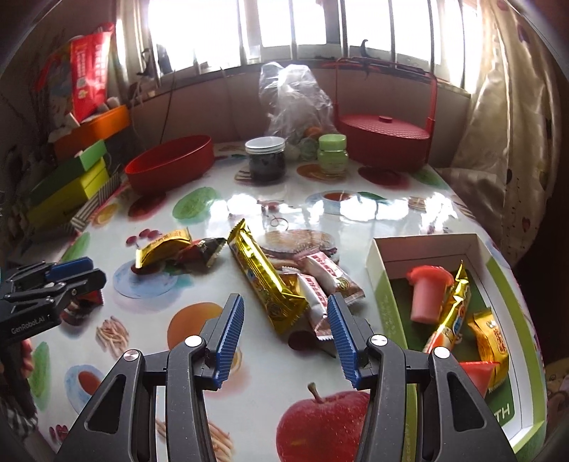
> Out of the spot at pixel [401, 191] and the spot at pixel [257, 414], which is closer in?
The spot at pixel [257, 414].
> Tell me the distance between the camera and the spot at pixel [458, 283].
~15.4 centimetres.
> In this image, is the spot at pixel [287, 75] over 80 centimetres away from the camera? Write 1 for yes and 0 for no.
0
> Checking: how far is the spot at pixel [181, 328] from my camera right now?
~17.8 centimetres.
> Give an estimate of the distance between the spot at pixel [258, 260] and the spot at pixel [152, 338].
~13.2 centimetres.
